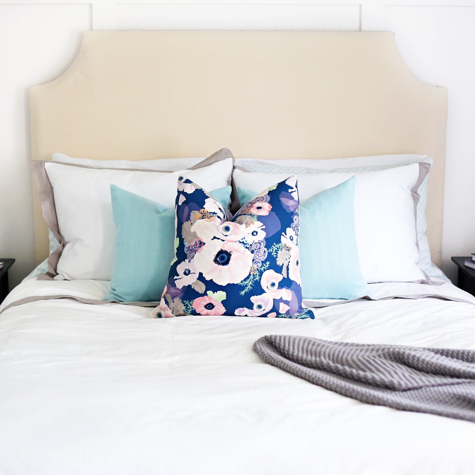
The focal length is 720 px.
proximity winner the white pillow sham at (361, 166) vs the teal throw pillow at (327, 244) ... the teal throw pillow
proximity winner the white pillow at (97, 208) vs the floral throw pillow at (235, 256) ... the floral throw pillow
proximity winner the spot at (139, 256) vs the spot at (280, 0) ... the spot at (139, 256)
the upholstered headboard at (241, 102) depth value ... 2.82 m
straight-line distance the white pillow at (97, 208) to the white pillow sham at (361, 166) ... 0.99 m
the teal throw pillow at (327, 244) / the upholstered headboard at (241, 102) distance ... 0.82 m
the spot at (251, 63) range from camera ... 2.80 m
